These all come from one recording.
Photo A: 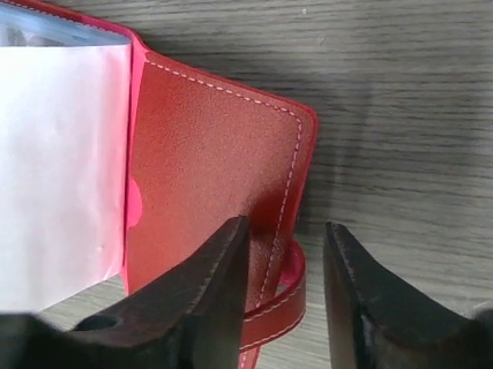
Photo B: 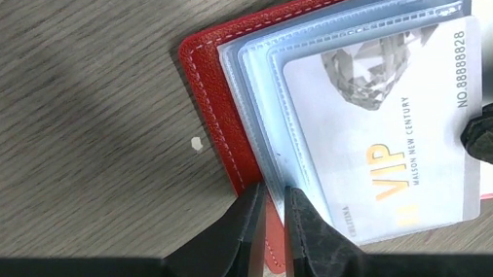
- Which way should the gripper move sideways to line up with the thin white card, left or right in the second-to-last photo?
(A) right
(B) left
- B
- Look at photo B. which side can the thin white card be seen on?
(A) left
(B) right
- B
